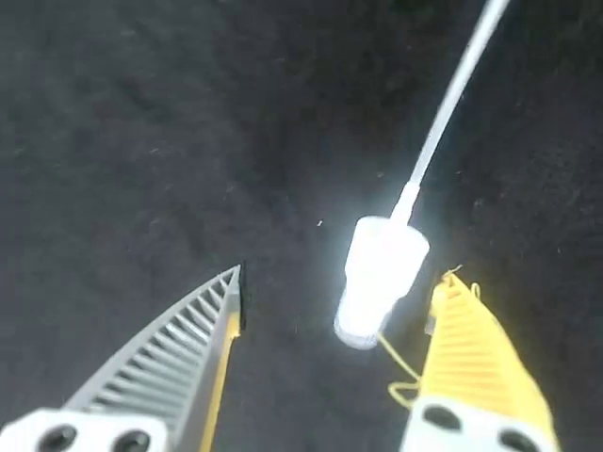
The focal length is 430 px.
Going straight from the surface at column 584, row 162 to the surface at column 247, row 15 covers 10.7 centimetres.
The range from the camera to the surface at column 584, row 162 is 12.4 centimetres.
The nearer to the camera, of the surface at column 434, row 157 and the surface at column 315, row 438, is the surface at column 434, row 157.
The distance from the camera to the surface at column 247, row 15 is 12.6 centimetres.
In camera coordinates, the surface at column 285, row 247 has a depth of 15.4 centimetres.
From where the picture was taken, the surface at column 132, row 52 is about 13.6 centimetres away.
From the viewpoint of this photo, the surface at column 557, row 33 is 11.3 centimetres away.
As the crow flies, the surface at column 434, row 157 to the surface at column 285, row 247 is 5.9 centimetres.
